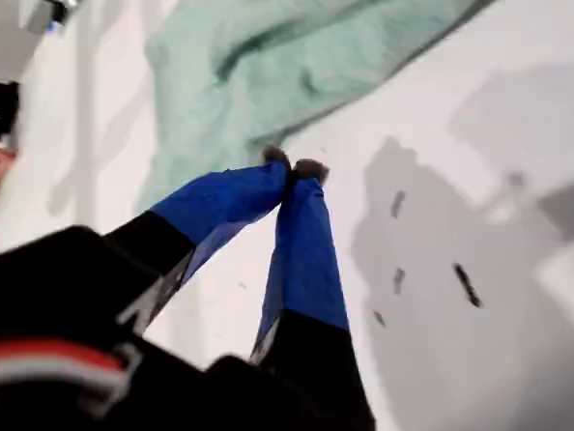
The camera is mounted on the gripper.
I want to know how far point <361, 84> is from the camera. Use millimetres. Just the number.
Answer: 200
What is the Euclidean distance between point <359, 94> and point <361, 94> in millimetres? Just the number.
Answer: 1
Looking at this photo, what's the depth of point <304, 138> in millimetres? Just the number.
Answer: 225
